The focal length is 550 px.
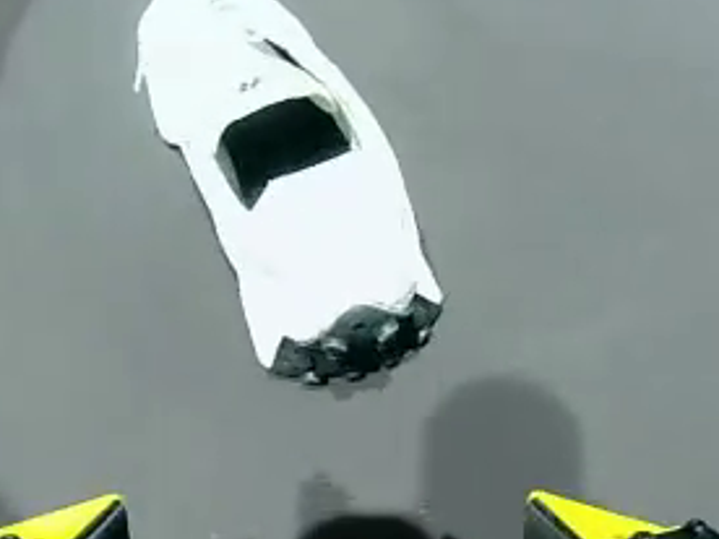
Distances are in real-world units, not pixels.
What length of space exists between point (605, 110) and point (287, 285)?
244mm

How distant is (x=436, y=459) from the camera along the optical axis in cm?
24.0

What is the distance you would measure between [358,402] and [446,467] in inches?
2.05

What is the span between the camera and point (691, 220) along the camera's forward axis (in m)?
0.278

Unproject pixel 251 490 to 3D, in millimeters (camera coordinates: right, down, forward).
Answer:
(-50, 104, 241)

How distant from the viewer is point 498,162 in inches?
12.03

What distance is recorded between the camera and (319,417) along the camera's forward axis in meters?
0.254

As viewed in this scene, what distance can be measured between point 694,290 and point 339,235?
0.669 ft

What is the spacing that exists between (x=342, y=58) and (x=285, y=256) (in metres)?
0.216

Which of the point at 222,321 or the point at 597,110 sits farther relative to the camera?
the point at 597,110

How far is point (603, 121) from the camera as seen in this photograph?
312 mm

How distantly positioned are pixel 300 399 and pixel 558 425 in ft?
0.407

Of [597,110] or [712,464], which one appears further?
[597,110]

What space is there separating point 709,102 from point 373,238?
0.287 m

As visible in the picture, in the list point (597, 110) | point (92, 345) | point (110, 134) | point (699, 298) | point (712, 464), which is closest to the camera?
point (712, 464)

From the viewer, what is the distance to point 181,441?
0.254 m

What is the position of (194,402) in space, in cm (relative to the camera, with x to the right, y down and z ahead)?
(-8.3, 6.6, 26.3)

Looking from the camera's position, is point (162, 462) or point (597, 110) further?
point (597, 110)

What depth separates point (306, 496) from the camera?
23.8cm

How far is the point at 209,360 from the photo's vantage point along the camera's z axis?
272mm

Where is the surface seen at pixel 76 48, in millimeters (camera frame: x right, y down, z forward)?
(-237, -194, 401)

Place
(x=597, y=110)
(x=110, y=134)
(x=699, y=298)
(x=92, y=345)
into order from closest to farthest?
(x=699, y=298) < (x=92, y=345) < (x=597, y=110) < (x=110, y=134)

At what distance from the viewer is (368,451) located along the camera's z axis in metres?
0.245
